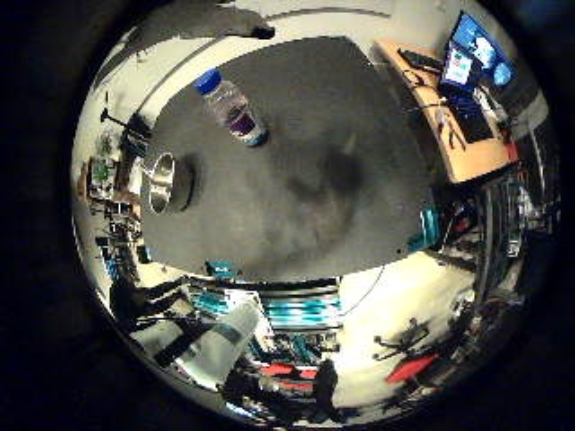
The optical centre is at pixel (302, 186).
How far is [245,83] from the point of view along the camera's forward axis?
392 mm

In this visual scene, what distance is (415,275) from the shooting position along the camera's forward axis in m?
1.009

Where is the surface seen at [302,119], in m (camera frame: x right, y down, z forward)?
(-0.026, -0.160, 0.335)

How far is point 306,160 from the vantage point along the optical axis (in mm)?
309

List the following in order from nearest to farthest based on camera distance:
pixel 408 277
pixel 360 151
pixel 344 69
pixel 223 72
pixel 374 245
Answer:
pixel 374 245 < pixel 360 151 < pixel 344 69 < pixel 223 72 < pixel 408 277

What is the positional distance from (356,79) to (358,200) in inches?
14.64

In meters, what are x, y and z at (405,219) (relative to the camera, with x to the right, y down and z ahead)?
(0.204, 0.085, 0.263)

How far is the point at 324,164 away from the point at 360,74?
348 mm

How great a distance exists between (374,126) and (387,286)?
1487 mm

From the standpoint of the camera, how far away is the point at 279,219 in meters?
0.284

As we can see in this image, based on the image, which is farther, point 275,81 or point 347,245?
point 275,81

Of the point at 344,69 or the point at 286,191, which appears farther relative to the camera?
the point at 344,69

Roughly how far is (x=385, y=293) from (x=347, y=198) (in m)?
1.451

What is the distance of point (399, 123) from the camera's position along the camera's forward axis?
1.044 feet

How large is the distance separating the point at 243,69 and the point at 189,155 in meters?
0.400

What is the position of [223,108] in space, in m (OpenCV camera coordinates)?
(-0.146, -0.119, 0.182)

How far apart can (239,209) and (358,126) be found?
0.350m

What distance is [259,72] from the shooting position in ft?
1.308

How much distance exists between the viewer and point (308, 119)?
0.334m

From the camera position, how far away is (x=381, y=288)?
103.4 cm

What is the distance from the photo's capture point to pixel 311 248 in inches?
10.47

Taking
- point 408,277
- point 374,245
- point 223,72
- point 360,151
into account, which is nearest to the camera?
point 374,245

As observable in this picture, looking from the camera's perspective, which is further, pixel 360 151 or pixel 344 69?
pixel 344 69
